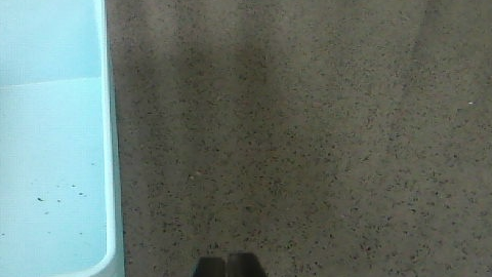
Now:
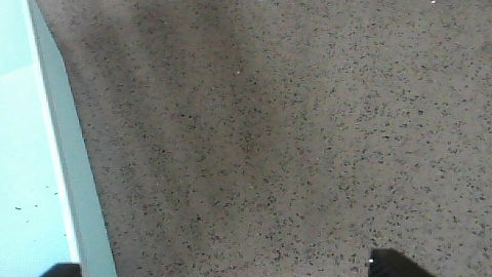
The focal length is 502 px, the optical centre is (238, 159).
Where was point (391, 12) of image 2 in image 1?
[429, 104]
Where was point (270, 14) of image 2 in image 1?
[315, 82]
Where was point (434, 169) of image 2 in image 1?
[456, 249]
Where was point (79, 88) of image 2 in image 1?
[123, 107]
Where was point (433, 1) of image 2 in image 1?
[470, 102]
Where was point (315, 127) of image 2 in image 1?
[344, 187]
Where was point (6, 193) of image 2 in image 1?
[31, 183]
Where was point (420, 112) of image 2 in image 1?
[448, 195]
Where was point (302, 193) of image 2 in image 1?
[324, 244]
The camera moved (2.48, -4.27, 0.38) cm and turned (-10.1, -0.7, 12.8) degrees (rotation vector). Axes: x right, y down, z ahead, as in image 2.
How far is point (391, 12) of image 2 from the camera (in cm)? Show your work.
In image 1: (429, 104)
Lens distortion: small
With the camera's turn undone = (429, 104) rotated by (10.1, 0.7, -12.8) degrees = (417, -33)
Parallax in y = -33 - 12 = -45 px
Pixels from centre = -33 - 159 = -192 px
Depth = (focal length * move down - pixels from centre * move ahead) / parallax = (502 * (-4.27) - (-192) * 0.38) / (-45) = (-2143.54 - (-72.96)) / (-45) = -2070.58 / (-45) = 46.0 cm
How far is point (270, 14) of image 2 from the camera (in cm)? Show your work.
In image 1: (315, 82)
Lens distortion: small
With the camera's turn undone = (315, 82) rotated by (10.1, 0.7, -12.8) degrees = (295, -29)
Parallax in y = -29 - 14 = -43 px
Pixels from centre = -29 - 159 = -188 px
Depth = (focal length * move down - pixels from centre * move ahead) / parallax = (502 * (-4.27) - (-188) * 0.38) / (-43) = (-2143.54 - (-71.44)) / (-43) = -2072.1 / (-43) = 48.2 cm
